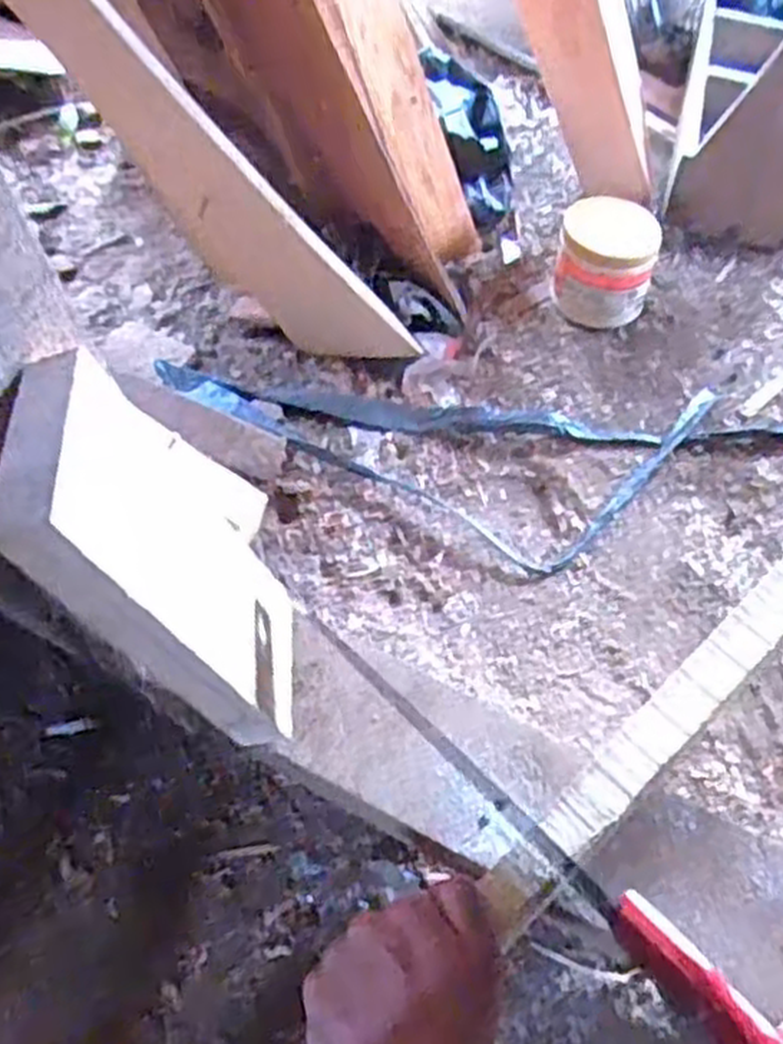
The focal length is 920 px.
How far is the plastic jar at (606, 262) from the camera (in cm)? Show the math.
Opposite edges: (604, 195), (604, 330)
True size ≈ 13.7 cm
Size in pixels = 330 - 195 = 135 px
Distance = focal length × true size / size in pixels = 920 × 13.7 / 135 = 93.4 cm
